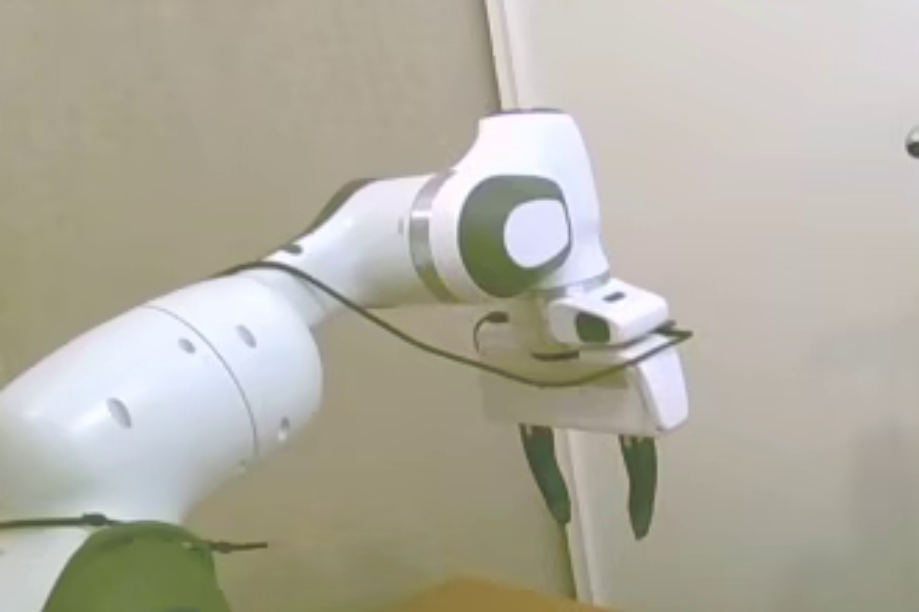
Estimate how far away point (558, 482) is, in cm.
95.9
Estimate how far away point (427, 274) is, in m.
0.77
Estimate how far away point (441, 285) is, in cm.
76.8
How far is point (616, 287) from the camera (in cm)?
86.1
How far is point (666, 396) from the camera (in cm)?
83.8
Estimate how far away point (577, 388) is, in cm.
88.3
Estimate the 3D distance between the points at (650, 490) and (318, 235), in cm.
33.1
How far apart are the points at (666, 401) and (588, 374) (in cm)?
7.4
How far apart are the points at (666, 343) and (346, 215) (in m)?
0.26
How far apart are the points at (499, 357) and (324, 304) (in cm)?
18.9
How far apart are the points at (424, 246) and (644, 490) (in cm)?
27.7
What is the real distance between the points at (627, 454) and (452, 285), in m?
0.21
